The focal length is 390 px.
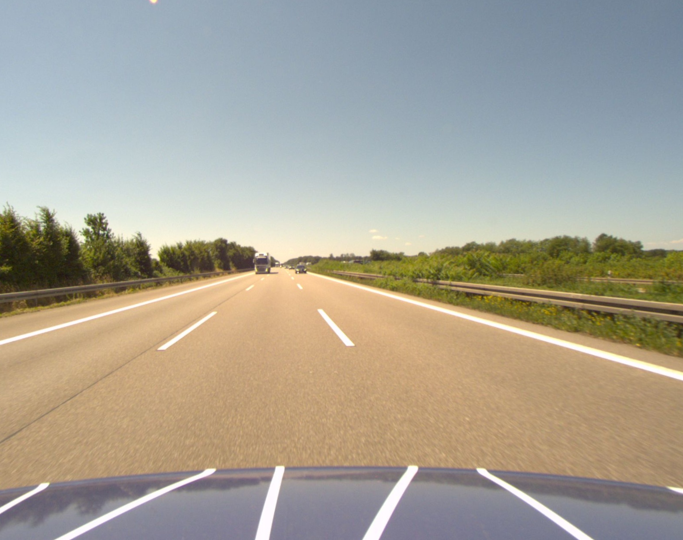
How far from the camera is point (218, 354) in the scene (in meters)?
7.11

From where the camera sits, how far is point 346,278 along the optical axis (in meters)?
36.5

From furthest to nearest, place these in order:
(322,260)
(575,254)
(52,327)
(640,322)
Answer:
1. (322,260)
2. (575,254)
3. (52,327)
4. (640,322)

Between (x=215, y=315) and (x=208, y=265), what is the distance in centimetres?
5681

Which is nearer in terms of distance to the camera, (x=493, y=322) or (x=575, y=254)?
(x=493, y=322)

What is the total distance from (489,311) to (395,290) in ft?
29.2

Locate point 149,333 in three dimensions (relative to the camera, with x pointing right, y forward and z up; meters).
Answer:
(-4.92, 9.27, -1.61)

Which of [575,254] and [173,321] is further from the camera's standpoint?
[575,254]

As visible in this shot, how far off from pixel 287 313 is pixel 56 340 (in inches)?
267

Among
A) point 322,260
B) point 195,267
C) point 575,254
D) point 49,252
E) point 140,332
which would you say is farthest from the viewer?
point 322,260

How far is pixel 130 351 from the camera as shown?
7.34 m

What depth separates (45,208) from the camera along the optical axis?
19.6 m

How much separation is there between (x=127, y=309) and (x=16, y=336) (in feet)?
18.4

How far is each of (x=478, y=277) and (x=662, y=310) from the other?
8896mm

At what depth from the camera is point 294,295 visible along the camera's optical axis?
20.1m

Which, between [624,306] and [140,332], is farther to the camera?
[140,332]

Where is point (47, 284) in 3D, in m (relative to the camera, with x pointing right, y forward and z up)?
(-16.27, 19.28, -0.82)

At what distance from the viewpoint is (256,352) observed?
286 inches

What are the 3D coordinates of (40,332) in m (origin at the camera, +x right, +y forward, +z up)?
(-8.21, 9.48, -1.70)

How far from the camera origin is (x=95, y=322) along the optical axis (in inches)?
440

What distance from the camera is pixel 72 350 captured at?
7526 millimetres

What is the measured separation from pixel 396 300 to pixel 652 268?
110 feet

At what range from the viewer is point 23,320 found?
11.8 metres
